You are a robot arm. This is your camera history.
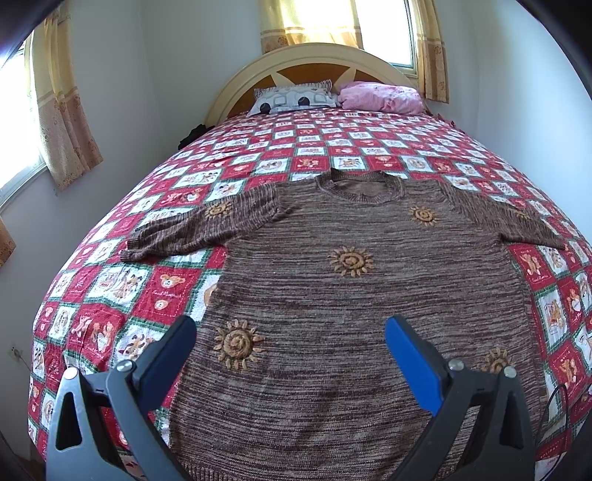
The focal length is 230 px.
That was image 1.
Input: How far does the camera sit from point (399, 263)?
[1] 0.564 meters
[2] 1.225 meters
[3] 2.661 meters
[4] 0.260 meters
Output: 4
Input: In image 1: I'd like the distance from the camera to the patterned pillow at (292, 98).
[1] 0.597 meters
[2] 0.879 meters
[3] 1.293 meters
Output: 3
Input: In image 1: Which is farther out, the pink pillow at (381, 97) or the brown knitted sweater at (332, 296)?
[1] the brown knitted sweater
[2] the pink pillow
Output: 2
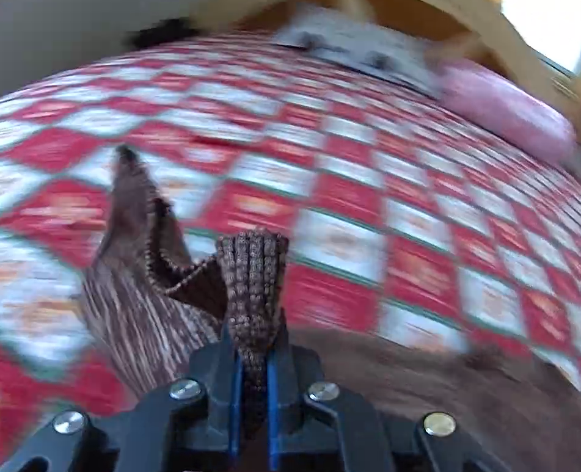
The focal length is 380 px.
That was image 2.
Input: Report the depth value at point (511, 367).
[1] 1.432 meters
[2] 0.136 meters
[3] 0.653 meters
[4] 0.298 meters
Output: 4
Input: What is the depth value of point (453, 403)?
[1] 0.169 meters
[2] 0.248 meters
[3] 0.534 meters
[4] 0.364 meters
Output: 2
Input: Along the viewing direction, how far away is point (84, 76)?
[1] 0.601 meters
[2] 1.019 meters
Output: 1
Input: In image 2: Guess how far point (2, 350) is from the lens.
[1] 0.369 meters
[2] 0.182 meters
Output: 2
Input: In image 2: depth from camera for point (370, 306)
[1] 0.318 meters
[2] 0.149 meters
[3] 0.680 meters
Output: 1
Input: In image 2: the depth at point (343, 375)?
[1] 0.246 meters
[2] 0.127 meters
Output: 1
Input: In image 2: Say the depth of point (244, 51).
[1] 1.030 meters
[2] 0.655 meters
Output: 1
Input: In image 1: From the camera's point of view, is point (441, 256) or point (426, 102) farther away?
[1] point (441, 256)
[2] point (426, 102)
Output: 2
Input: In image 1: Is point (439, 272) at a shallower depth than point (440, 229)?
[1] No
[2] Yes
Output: 2
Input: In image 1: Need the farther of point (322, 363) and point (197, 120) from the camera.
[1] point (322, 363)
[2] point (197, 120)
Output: 2
